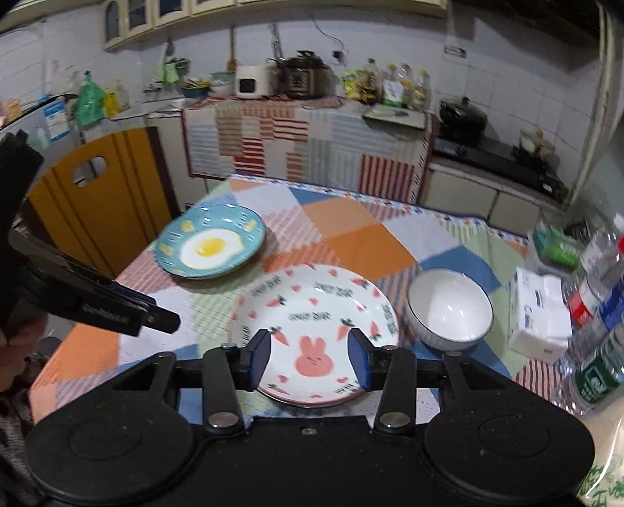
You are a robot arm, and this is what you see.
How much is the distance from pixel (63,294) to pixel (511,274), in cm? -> About 60.7 cm.
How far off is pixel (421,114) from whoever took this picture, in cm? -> About 121.3 cm.
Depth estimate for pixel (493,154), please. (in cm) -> About 106.7 cm.
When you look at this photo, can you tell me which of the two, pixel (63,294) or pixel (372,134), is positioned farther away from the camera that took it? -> Pixel (372,134).
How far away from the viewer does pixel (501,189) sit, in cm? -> About 107.4 cm.
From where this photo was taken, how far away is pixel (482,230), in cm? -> About 52.7 cm.
